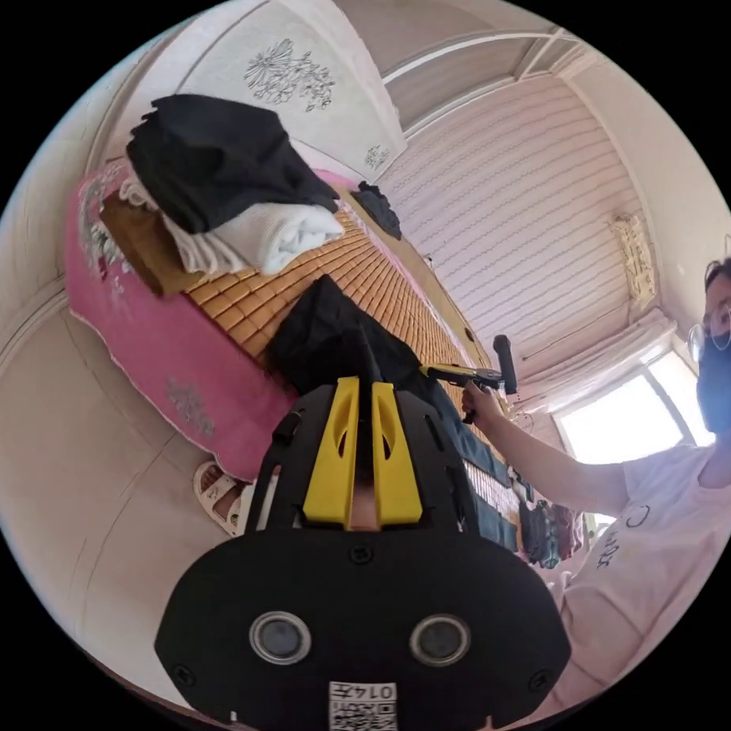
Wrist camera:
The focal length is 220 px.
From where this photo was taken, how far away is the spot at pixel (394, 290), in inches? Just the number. 31.3
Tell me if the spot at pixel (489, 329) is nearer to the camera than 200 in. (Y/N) Y.
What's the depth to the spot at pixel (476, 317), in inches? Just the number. 83.9
